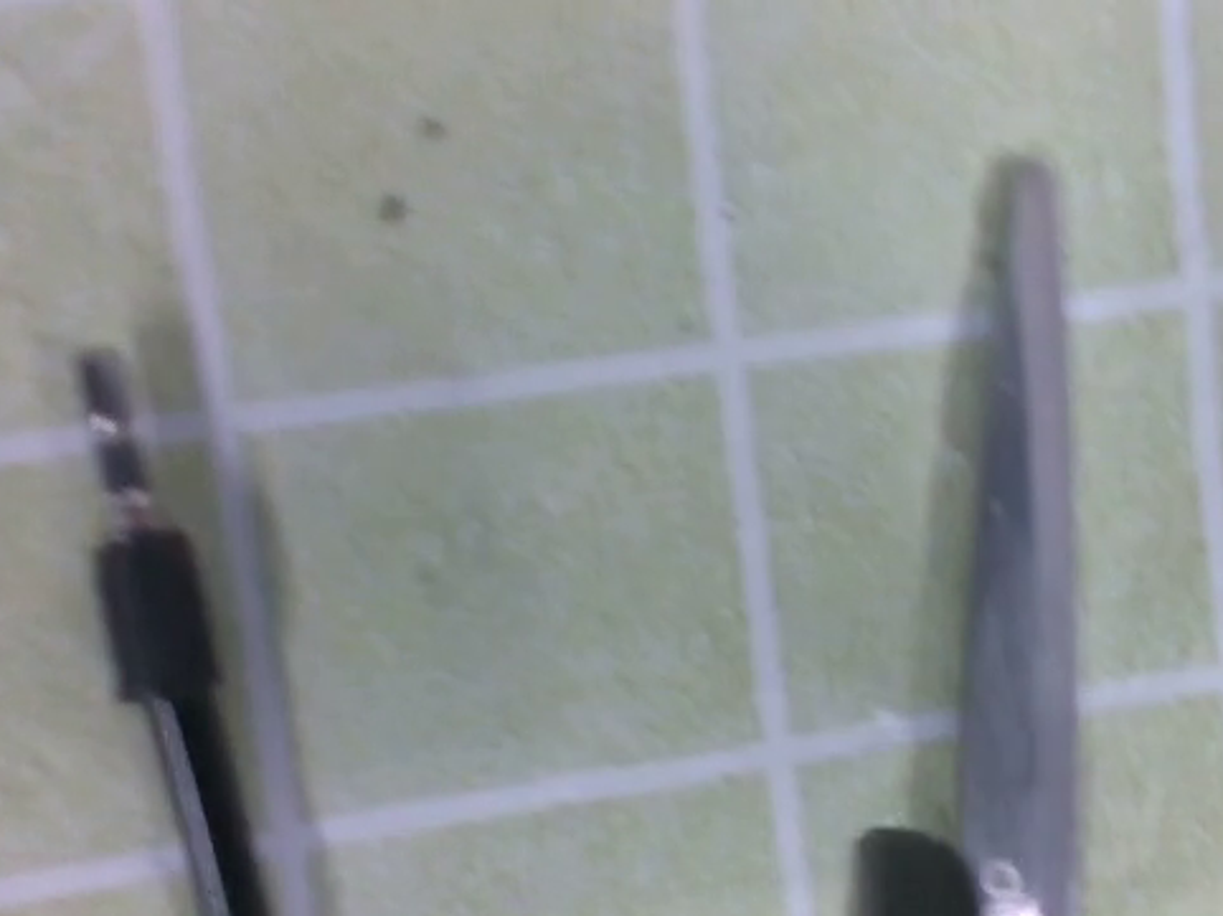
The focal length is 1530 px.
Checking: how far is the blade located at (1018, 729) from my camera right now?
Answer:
16.0 cm.
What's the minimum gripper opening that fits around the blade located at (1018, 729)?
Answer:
1.0 cm or so.
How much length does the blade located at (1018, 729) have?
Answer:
Roughly 7.4 cm at its longest.
